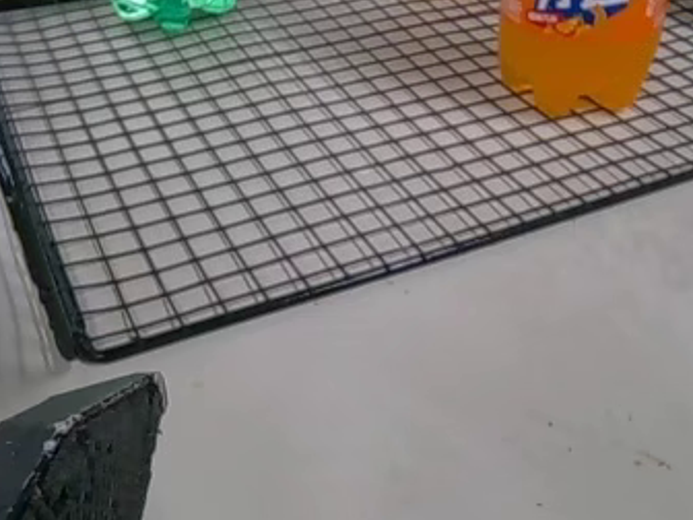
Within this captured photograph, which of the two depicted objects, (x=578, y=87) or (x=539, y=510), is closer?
(x=539, y=510)

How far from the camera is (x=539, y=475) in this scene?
18.7 cm

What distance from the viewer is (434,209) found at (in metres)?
0.28

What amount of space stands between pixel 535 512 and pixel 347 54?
25.5 centimetres

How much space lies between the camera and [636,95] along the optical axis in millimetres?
325

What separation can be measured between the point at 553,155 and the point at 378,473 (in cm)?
16.3

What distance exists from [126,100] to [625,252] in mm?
215

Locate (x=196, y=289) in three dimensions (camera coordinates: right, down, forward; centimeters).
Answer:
(-4.5, 0.9, 24.8)

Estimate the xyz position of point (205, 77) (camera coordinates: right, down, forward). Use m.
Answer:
(-0.062, -0.080, 0.369)

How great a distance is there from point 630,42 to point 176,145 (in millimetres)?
174

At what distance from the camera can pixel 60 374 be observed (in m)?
0.22

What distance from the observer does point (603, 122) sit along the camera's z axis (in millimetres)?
326

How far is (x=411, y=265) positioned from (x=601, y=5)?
0.400 ft

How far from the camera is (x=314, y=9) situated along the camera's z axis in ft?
1.37

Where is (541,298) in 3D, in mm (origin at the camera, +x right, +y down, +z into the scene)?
(58, 12, 239)

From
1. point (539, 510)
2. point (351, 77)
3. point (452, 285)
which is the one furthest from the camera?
point (351, 77)

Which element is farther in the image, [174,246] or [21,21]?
[21,21]

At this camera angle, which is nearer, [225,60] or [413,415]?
[413,415]

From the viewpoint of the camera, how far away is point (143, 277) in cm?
25.4

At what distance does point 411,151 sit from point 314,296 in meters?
0.09

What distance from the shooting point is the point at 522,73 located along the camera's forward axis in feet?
1.04

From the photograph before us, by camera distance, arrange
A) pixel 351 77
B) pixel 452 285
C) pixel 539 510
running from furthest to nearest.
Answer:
pixel 351 77 > pixel 452 285 > pixel 539 510

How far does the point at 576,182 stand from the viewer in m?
0.29
